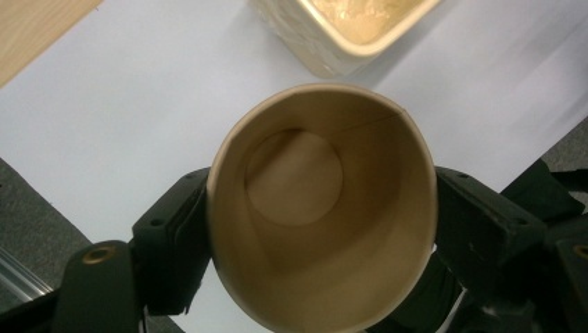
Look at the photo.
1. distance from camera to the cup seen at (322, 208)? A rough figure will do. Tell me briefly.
Around 0.15 metres.
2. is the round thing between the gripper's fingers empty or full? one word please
empty
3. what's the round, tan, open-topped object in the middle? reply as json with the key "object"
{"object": "cup"}
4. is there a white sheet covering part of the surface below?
yes, there's a white sheet under the things in view.
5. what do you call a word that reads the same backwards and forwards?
a palindrome
